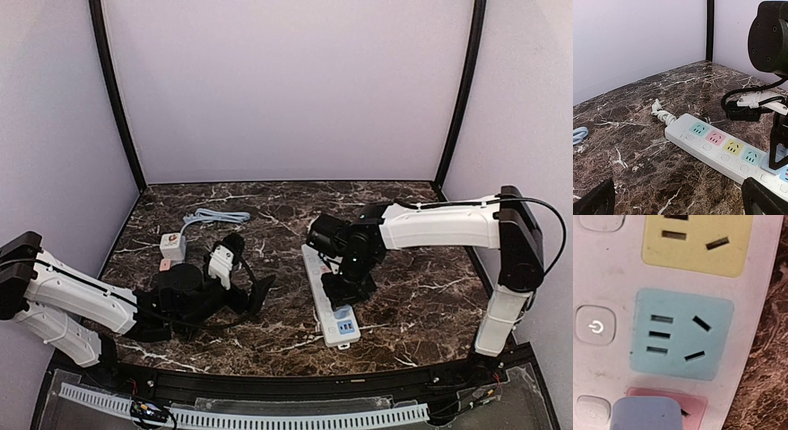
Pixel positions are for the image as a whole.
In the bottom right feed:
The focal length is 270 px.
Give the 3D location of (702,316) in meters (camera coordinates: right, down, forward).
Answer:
(0.008, -0.002, 0.092)

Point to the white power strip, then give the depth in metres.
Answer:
[613,258], 0.083 metres

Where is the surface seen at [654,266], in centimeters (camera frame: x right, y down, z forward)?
(-0.8, -1.8, 8.5)

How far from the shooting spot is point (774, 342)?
13.2 centimetres

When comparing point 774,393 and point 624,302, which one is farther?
point 774,393

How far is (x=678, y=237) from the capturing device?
3.26 inches

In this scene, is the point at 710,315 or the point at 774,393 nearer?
the point at 710,315

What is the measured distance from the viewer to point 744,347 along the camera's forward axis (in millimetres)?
98

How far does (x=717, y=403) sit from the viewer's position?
0.109 m

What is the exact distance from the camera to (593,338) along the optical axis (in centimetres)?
9.5

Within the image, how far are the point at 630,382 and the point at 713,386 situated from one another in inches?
1.31

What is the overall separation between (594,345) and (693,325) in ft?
0.123

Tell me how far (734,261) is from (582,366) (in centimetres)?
6.9

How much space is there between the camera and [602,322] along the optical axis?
0.093m

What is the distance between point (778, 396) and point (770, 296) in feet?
0.204

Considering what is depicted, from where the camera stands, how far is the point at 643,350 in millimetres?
97

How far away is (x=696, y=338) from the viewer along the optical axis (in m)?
0.096

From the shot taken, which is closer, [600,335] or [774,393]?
[600,335]
